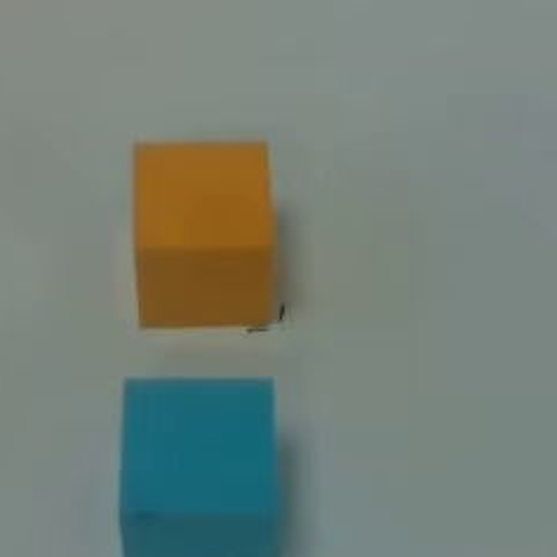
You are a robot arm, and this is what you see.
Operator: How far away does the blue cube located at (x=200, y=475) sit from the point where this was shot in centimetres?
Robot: 36.6
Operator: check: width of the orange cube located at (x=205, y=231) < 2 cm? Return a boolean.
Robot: False
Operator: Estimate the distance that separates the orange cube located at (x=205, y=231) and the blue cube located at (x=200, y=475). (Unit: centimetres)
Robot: 8.1
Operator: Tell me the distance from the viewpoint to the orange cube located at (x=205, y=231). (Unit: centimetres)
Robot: 41.1
